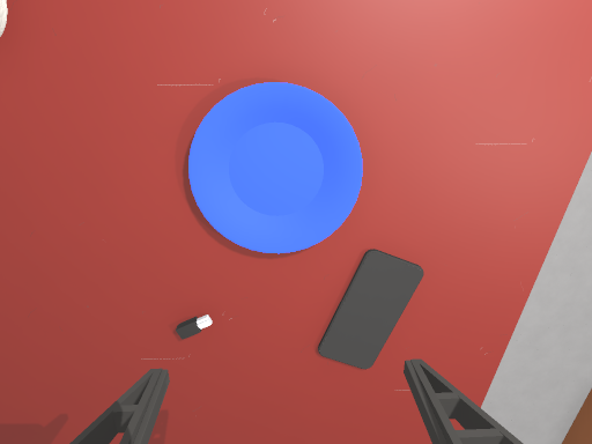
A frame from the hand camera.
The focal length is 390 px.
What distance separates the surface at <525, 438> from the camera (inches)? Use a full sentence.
The estimated depth of the surface at <525, 438> from the camera is 62.3 in.
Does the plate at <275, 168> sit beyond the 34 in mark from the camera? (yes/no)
no
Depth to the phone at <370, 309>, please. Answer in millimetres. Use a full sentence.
The z-distance from the camera to the phone at <370, 309> is 471 mm.
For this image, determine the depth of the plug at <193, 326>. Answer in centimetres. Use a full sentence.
The plug at <193, 326> has a depth from the camera of 46.5 cm.
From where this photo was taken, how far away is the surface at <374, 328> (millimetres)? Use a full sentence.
The surface at <374, 328> lies at roughly 480 mm from the camera.
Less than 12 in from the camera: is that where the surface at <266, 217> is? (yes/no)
no
